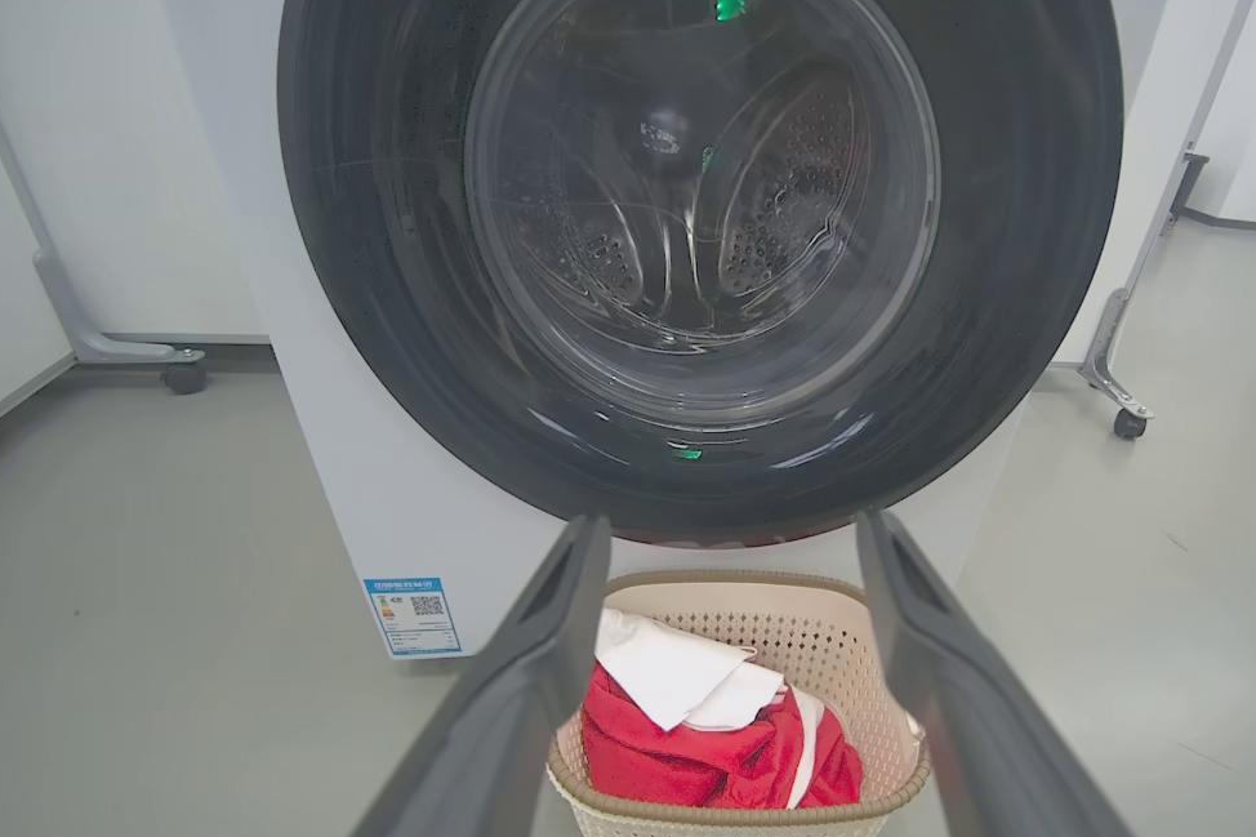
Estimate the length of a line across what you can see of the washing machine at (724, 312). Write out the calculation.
Real size ≈ 51.2 cm
Endpoints: (262, 312), (1074, 312)
Size in the image = 1074 - 262 = 812 px
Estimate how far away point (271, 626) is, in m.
0.654
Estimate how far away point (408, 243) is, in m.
0.377
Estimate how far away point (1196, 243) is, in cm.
251.8
